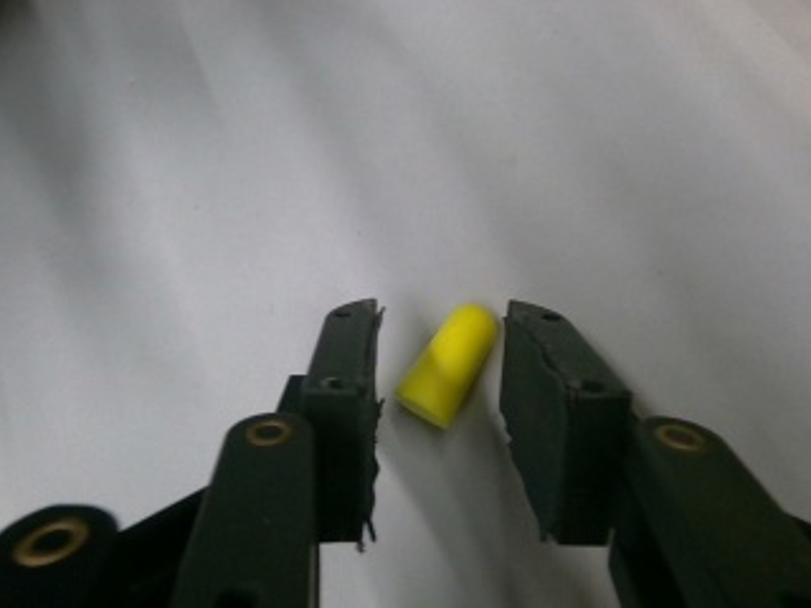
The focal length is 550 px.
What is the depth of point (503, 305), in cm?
11.8
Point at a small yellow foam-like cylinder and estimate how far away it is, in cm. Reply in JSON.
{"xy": [447, 366], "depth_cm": 10.4}
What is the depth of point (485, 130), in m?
0.133
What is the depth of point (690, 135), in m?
0.124
